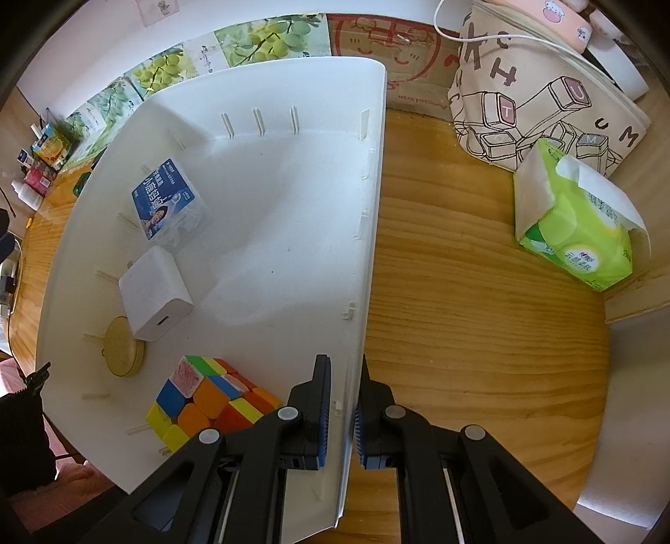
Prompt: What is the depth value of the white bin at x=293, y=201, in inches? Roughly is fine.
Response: 8 in

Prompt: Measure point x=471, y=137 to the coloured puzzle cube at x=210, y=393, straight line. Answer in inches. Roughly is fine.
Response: 12 in

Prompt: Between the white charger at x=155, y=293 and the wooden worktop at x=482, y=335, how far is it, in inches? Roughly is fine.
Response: 10 in

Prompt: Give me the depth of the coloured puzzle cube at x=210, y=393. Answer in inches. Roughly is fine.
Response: 4 in

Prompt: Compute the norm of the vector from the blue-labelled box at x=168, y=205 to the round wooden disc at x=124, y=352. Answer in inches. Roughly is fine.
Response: 5 in

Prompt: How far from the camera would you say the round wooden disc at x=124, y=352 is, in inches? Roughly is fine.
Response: 6 in

